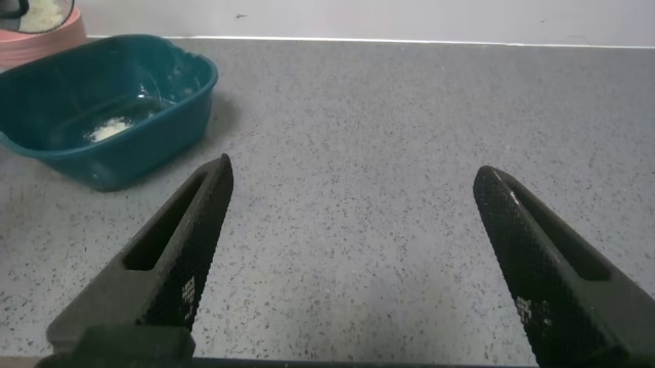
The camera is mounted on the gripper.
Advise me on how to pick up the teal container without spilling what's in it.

Grip it firmly by the rim and keep it level as you lift.

Tell me if the basin at pixel x=155, y=133 is beyond 20 cm from the camera.

Yes

Which is the far one, the surface at x=244, y=92 or the surface at x=482, y=36?

The surface at x=482, y=36

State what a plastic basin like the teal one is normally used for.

Holding or washing things

Quick one: depth of the surface at x=377, y=333?

About 24.9 cm

State how much farther from the camera the surface at x=59, y=121 is than the surface at x=300, y=282.

About 12.0 cm

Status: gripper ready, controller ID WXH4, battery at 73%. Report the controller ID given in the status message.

The controller ID is WXH4.

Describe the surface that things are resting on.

A speckled grey countertop

